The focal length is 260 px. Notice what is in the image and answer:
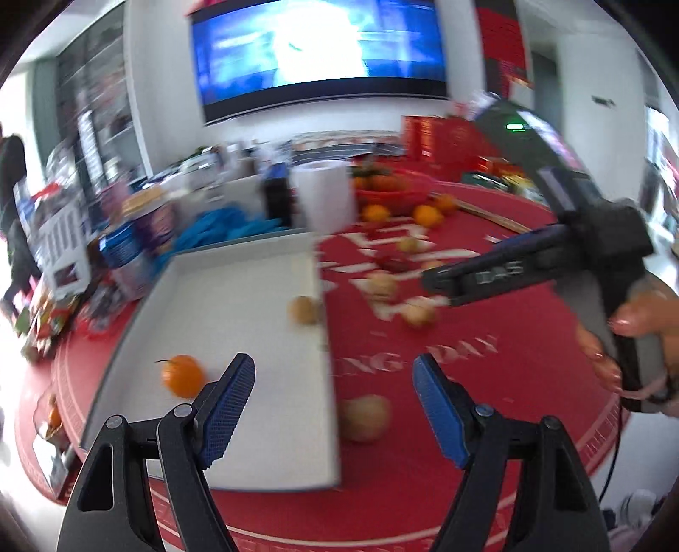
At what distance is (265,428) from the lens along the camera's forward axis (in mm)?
159

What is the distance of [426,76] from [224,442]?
2241 millimetres

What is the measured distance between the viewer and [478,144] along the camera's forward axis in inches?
50.35

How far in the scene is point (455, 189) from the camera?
509mm

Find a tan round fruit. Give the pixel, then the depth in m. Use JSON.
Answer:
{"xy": [304, 310], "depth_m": 0.220}

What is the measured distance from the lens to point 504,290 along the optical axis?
112 mm

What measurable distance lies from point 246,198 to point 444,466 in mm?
397

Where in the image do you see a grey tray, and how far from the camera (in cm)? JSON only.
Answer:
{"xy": [238, 297], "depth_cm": 27.9}

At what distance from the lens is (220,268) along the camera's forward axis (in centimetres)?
33.4

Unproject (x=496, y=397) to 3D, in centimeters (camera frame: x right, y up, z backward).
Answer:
(12.1, -8.0, -15.4)

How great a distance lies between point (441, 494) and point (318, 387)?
118 mm

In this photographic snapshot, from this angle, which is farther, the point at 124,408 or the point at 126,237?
the point at 126,237

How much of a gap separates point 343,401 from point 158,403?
160 mm

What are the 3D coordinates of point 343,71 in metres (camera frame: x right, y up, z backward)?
(0.069, 1.539, -1.365)

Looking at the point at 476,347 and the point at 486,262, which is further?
the point at 476,347

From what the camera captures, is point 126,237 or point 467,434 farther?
point 126,237

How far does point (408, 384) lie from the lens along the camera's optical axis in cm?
17.8

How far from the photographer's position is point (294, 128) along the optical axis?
5.448 feet

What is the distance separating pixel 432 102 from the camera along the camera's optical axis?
5.178 feet
